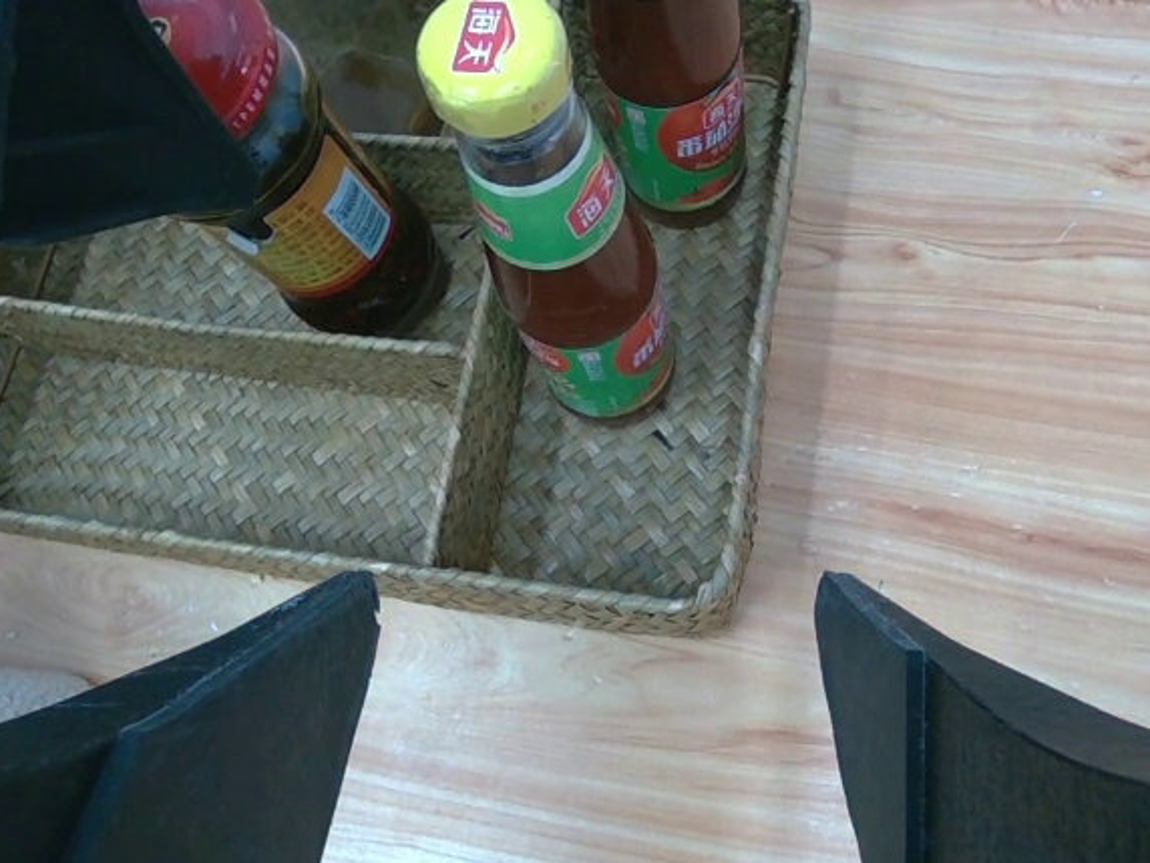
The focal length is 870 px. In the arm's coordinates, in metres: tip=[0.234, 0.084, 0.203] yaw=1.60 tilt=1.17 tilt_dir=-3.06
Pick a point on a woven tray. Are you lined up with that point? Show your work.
Woven tray: at (105, 403)
Where the gripper would land if lowered straight down: (676, 675)
Offset right in the picture ≈ -0.261 m
Offset up in the picture ≈ 0.124 m
Picture right, in the arm's axes = (cos(yaw), sin(yaw)) = (cos(1.60), sin(1.60)) = (-0.029, 1.000)
Picture up, in the arm's axes = (-sin(yaw), cos(yaw)) = (-1.000, -0.029)
Move = offset right × picture right + offset up × picture up = -0.261 × (-0.029, 1.000) + 0.124 × (-1.000, -0.029) = (-0.116, -0.265) m
Target = tip + move = (0.234, 0.084) + (-0.116, -0.265) = (0.118, -0.181) m
Distance to move = √((-0.116)² + (-0.265)²) = 0.289 m
Lined up (within 0.02 m)? 0.289 ≥ 0.02, so no
